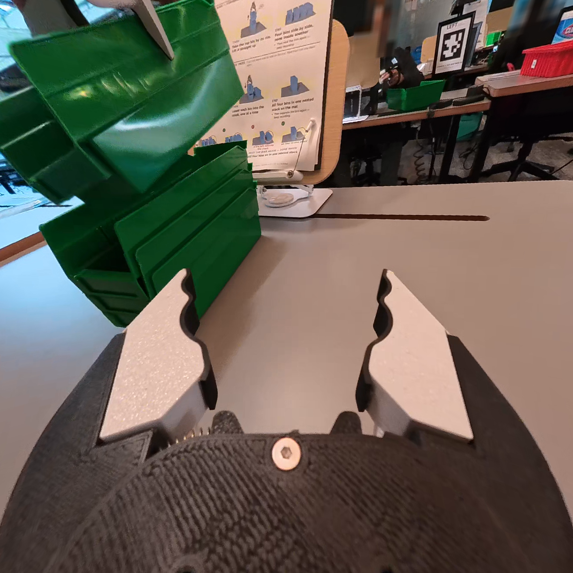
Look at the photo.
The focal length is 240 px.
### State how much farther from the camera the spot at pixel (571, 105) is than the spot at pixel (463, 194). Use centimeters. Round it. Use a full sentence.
The offset in depth of the spot at pixel (571, 105) relative to the spot at pixel (463, 194) is 63 cm.

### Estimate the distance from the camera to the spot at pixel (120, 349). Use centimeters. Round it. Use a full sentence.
Seen from the camera, the spot at pixel (120, 349) lies at a depth of 8 cm.

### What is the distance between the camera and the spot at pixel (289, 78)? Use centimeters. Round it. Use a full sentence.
The spot at pixel (289, 78) sits 41 cm from the camera.

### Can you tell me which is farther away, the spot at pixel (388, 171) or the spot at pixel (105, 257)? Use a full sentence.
Between the spot at pixel (388, 171) and the spot at pixel (105, 257), the greater distance from the camera belongs to the spot at pixel (388, 171).

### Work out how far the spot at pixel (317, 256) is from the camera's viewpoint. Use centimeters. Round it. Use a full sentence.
The spot at pixel (317, 256) appears at a camera distance of 40 cm.

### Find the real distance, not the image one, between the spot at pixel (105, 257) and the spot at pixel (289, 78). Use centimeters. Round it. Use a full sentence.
The real-world distance between the spot at pixel (105, 257) and the spot at pixel (289, 78) is approximately 41 cm.

